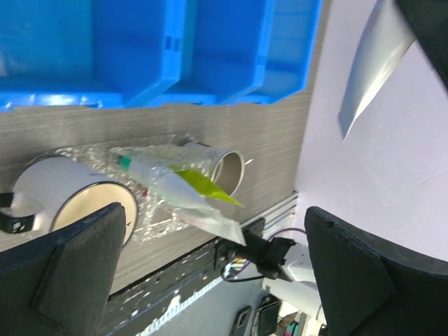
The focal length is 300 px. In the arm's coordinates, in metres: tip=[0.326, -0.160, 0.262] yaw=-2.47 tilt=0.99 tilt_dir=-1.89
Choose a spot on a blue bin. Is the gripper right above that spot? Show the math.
Blue bin: at (38, 52)
Spot straight below the gripper: (16, 127)
Offset right in the picture: about 0.032 m
Offset up in the picture: about 0.066 m
Picture right, in the arm's axes = (cos(yaw), sin(yaw)) = (cos(-2.47), sin(-2.47)) = (-0.783, -0.622)
Picture up, in the arm's axes = (-sin(yaw), cos(yaw)) = (0.622, -0.783)
Move = offset right * picture right + offset up * picture up = 0.032 * (-0.783, -0.622) + 0.066 * (0.622, -0.783) = (0.016, -0.072) m
Goal = tip + move = (0.326, -0.160) + (0.016, -0.072) = (0.342, -0.232) m
Distance to move = sqrt(0.016^2 + (-0.072)^2) = 0.074 m
Lined up (within 0.02 m)? 0.074 >= 0.02, so no
